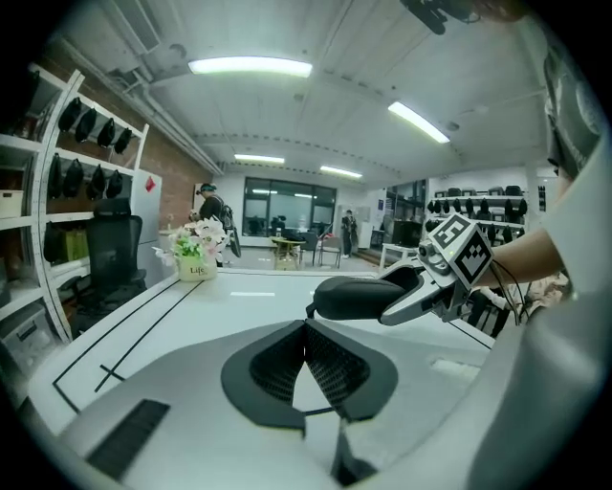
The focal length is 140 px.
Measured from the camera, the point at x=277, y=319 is twenty-seven centimetres away.
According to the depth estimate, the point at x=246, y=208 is four hundred fifty-six centimetres from the camera.
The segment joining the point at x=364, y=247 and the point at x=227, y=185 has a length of five hundred sixty-two centimetres.
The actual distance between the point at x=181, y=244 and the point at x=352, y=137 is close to three hundred fifty centimetres.
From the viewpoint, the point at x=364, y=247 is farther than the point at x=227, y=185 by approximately one hundred twenty-eight centimetres.
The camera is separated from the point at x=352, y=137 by two hundred fifty-nine centimetres.
